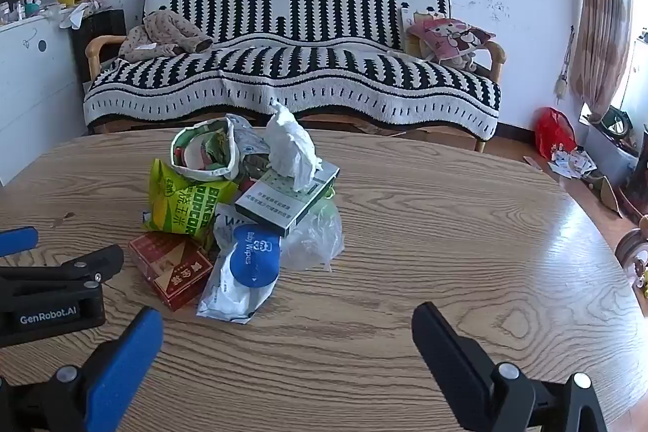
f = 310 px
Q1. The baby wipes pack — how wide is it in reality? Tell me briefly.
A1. Just about 0.052 m.

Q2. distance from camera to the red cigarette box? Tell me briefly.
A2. Estimated at 0.266 m.

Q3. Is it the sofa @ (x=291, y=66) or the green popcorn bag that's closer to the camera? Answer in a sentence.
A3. Pretty sure it's the green popcorn bag.

